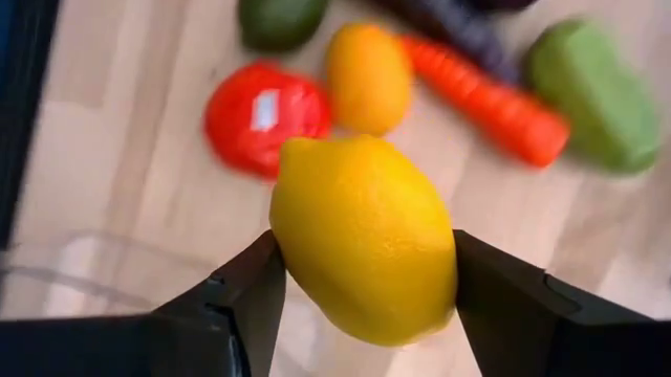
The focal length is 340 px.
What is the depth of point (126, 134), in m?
0.260
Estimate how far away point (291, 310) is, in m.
0.280
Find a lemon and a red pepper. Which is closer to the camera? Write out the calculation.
Lemon: pixel (362, 226), depth: about 8.3 cm
Red pepper: pixel (266, 109), depth: about 20.0 cm
Depths: 8.3 < 20.0
Closer to the camera: lemon
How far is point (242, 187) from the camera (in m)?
0.266
